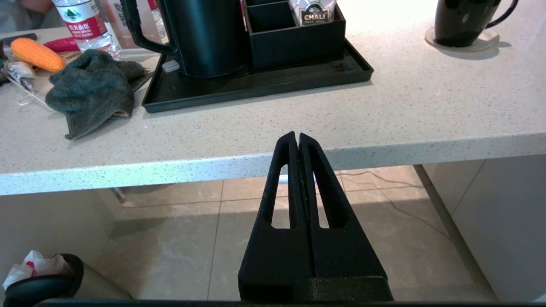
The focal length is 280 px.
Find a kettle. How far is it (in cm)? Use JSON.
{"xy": [207, 46], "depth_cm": 44.4}
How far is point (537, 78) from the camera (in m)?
0.392
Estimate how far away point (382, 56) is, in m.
0.489
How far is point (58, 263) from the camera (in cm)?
85.7
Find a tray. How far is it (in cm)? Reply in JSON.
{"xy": [177, 92], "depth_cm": 45.8}
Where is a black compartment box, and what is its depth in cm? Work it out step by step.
Location: (287, 43)
Edge pixels: (248, 34), (344, 34)
Apparent size = 344 - 248 = 96 px
Actual size ≈ 16.4 cm
Distance = focal length · actual size / apparent size = 280 · 16.4 / 96 = 47.8 cm
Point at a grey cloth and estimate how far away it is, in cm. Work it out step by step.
Location: (90, 95)
Edge pixels: (59, 111), (141, 65)
Apparent size = √((141 - 59)² + (111 - 65)²) = 94 px
Actual size ≈ 14.9 cm
Distance = focal length · actual size / apparent size = 280 · 14.9 / 94 = 44.4 cm
